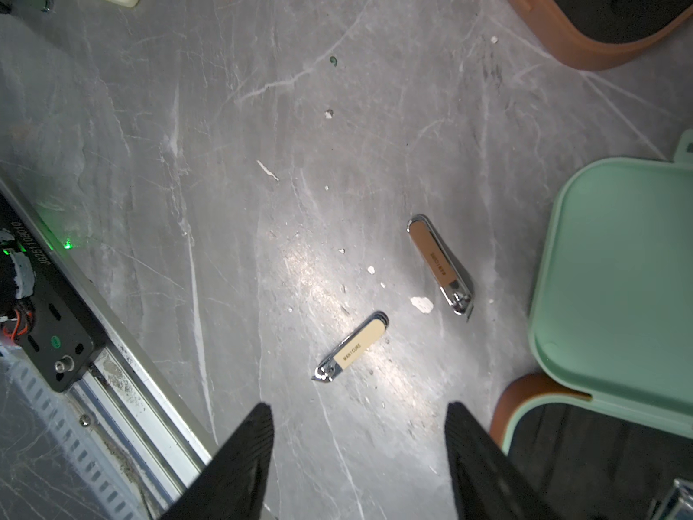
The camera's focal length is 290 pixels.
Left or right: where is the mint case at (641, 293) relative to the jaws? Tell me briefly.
Right, as far as I can tell.
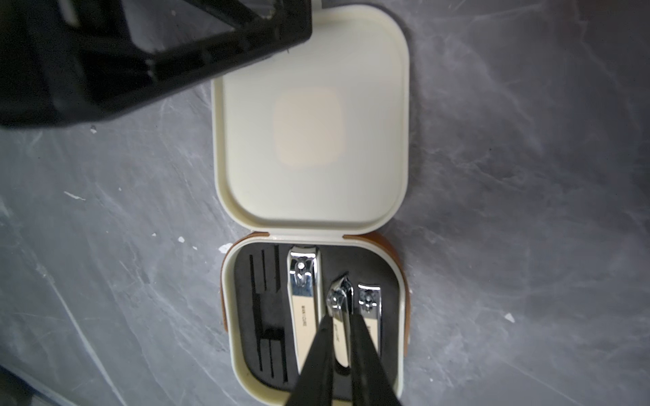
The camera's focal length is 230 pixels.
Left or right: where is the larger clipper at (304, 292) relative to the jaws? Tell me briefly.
Left, as far as I can tell.
